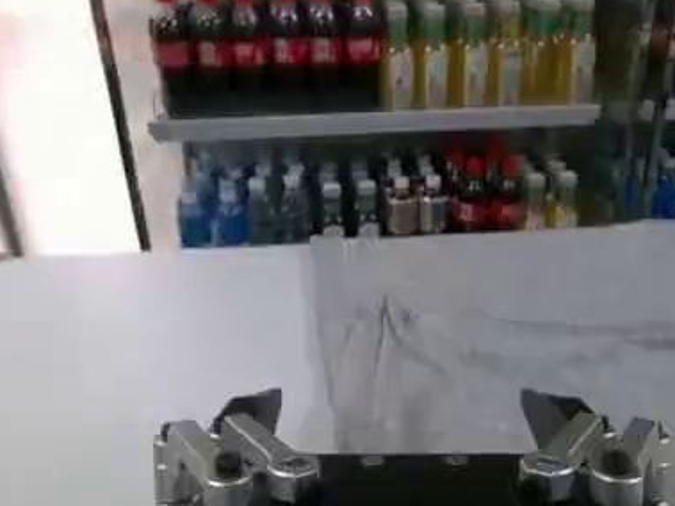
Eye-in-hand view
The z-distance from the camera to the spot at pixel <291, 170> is 1266 mm.
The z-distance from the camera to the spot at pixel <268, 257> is 438 mm.
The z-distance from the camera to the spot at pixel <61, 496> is 247 mm.
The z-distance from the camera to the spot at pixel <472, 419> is 273 mm.
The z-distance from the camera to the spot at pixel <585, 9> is 1095 mm.
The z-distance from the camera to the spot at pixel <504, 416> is 274 mm.
